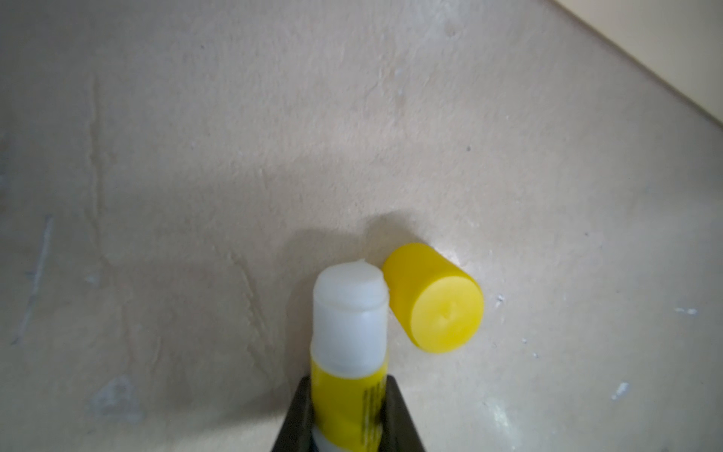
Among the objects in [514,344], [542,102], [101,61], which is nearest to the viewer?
[101,61]

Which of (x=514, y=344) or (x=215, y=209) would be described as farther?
(x=514, y=344)

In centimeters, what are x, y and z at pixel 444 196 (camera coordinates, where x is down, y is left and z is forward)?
(-0.8, -3.5, 9.1)

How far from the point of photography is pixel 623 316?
0.120 metres

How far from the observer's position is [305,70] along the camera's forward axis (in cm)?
7.5

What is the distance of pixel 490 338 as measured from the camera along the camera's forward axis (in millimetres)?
109

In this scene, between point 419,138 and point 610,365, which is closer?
point 419,138

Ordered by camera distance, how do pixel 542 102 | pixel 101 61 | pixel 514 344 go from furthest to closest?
pixel 514 344 > pixel 542 102 > pixel 101 61

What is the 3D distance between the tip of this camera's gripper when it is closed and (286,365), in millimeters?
22

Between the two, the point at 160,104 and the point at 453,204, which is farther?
the point at 453,204

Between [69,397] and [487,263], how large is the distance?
154 millimetres

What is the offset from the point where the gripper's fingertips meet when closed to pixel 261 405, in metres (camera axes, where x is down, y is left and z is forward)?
(0.016, 0.032, 0.002)

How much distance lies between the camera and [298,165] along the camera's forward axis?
0.264 ft

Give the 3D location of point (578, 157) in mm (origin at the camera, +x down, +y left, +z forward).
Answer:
(-22, -90, 98)

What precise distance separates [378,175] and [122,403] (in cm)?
11.4

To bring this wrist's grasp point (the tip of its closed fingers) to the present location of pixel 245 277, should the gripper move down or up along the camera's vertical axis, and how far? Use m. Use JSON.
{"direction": "up", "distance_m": 0.032}

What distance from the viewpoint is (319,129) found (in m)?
0.080

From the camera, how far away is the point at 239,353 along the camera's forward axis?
90mm

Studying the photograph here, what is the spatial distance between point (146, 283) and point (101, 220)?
0.022 meters

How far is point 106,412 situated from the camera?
0.087 metres

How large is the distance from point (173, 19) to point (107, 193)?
0.162ft

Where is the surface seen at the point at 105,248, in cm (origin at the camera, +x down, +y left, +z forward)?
(0.9, 7.3, 7.6)

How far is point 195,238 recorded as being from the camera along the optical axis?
0.262ft

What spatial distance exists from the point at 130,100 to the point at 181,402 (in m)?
0.094

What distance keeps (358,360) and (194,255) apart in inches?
2.31

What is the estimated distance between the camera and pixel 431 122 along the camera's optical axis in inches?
3.35

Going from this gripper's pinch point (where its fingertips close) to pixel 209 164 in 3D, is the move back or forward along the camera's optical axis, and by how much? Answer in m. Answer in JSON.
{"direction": "back", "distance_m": 0.018}
